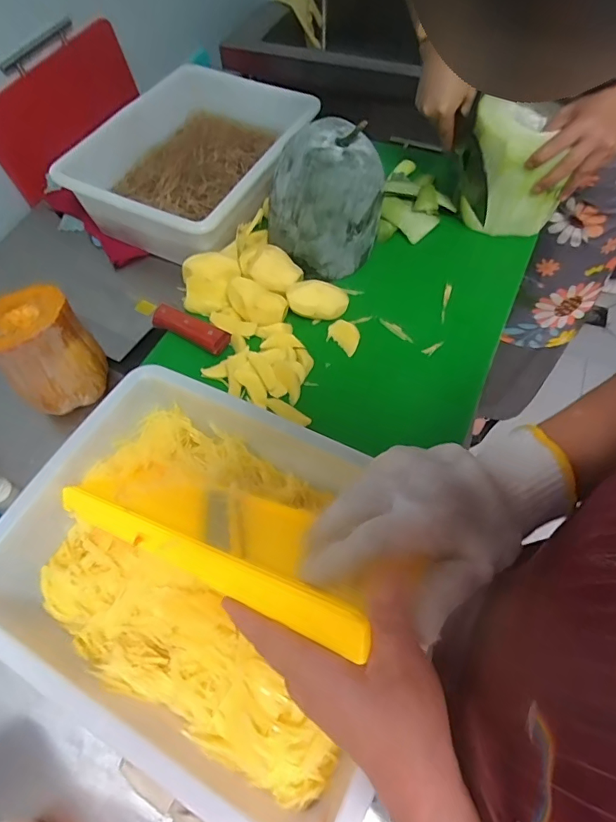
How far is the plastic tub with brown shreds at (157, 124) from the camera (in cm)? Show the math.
Endpoints: (259, 83), (112, 238)
Actual size ≈ 34.5 cm
Size in pixels = sqrt((259 - 112)^2 + (238 - 83)^2) = 214 px
Focal length ≈ 460 px
Depth = focal length * actual size / size in pixels = 460 * 34.5 / 214 = 74.2 cm
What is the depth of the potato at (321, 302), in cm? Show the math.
Endpoints: (286, 292), (347, 308)
Actual size ≈ 8.4 cm
Size in pixels = sqrt((347 - 286)^2 + (308 - 292)^2) = 63 px
Depth = focal length * actual size / size in pixels = 460 * 8.4 / 63 = 61.3 cm
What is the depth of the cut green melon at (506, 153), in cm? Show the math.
Endpoints: (508, 101), (508, 237)
Actual size ≈ 19.3 cm
Size in pixels = 237 - 101 = 136 px
Depth = focal length * actual size / size in pixels = 460 * 19.3 / 136 = 65.3 cm
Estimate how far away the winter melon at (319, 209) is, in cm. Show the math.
Endpoints: (327, 116), (327, 281)
Actual size ≈ 22.6 cm
Size in pixels = 281 - 116 = 165 px
Depth = focal length * actual size / size in pixels = 460 * 22.6 / 165 = 63.0 cm
